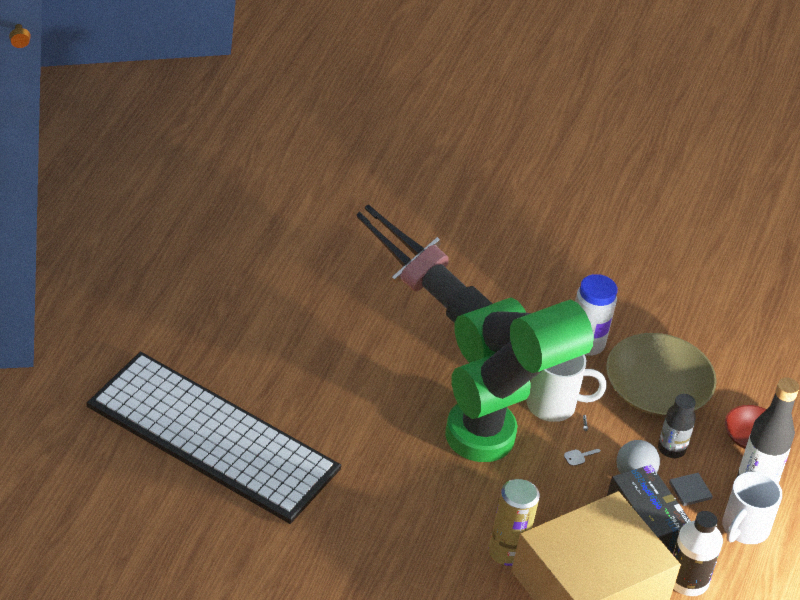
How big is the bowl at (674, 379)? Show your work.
Physical size ≈ 16.6 cm
Edge pixels: (608, 357), (713, 392)
Size in the image = sqrt((713 - 608)^2 + (392 - 357)^2) = 111 px
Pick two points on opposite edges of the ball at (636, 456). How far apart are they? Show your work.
Physical size ≈ 5.9 cm
Edge pixels: (617, 457), (658, 455)
Size in the image = sqrt((658 - 617)^2 + (457 - 455)^2) = 41 px
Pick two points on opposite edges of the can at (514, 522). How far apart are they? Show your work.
Physical size ≈ 5.1 cm
Edge pixels: (495, 518), (531, 526)
Size in the image = sqrt((531 - 495)^2 + (526 - 518)^2) = 37 px
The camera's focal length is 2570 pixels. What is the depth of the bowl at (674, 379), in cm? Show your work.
Depth = focal length * physical size / size in the image = 2570 * 16.6 / 111 = 384.3 cm
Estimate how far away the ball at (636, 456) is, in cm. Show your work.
Depth = focal length * physical size / size in the image = 2570 * 5.9 / 41 = 369.8 cm
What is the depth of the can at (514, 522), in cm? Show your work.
Depth = focal length * physical size / size in the image = 2570 * 5.1 / 37 = 354.2 cm
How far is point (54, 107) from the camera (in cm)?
417.6
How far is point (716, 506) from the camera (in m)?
3.738
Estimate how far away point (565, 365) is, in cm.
382.9
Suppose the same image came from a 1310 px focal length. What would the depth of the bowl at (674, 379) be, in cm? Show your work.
Depth = focal length * physical size / size in the image = 1310 * 16.6 / 111 = 195.9 cm
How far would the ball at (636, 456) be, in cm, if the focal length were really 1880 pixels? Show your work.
Depth = focal length * physical size / size in the image = 1880 * 5.9 / 41 = 270.5 cm
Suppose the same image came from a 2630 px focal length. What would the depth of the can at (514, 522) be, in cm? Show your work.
Depth = focal length * physical size / size in the image = 2630 * 5.1 / 37 = 362.5 cm
